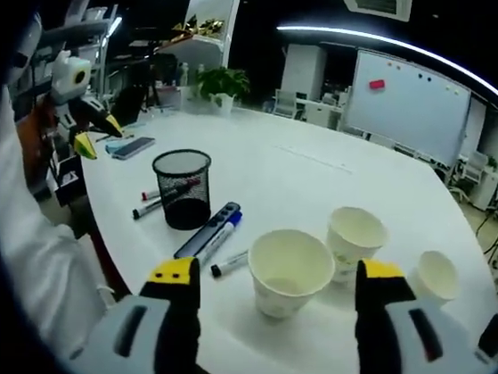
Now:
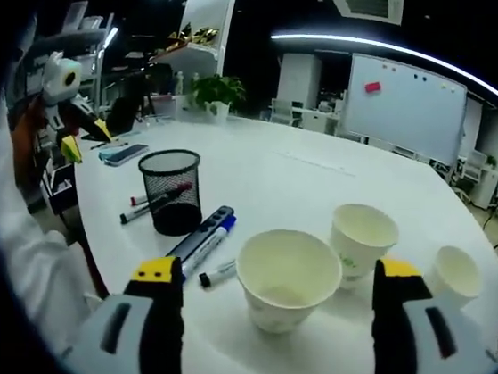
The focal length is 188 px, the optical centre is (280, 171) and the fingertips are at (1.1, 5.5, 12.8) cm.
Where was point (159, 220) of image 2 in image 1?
[169, 214]
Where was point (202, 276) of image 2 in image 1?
[214, 267]
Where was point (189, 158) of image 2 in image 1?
[200, 159]
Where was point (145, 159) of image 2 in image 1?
[158, 159]
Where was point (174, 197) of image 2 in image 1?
[183, 192]
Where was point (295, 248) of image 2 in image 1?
[296, 246]
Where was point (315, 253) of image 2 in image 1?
[313, 251]
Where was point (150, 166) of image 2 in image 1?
[163, 167]
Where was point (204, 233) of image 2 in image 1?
[213, 228]
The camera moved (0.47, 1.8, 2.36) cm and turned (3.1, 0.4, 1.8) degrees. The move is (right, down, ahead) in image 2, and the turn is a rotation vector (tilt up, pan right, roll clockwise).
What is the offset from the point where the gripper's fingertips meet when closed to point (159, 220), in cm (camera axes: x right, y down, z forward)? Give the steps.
Match in image 1: (169, 214)
Lens distortion: too large to triangulate
Estimated depth ≈ 21.2 cm
Right of the camera ≈ -16.6 cm
Down from the camera ≈ 6.6 cm
Offset = (right, down, depth) - fingertips = (-16.6, 6.6, 21.2) - (1.1, 5.5, 12.8) = (-17.7, 1.1, 8.4) cm
Would closing now pinch that exact spot? no
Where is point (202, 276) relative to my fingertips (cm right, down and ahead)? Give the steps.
Match in image 1: (214, 267)
Lens distortion: too large to triangulate
Estimated depth ≈ 16.3 cm
Right of the camera ≈ -8.2 cm
Down from the camera ≈ 11.0 cm
Offset = (right, down, depth) - fingertips = (-8.2, 11.0, 16.3) - (1.1, 5.5, 12.8) = (-9.3, 5.5, 3.5) cm
Would closing now pinch that exact spot? no
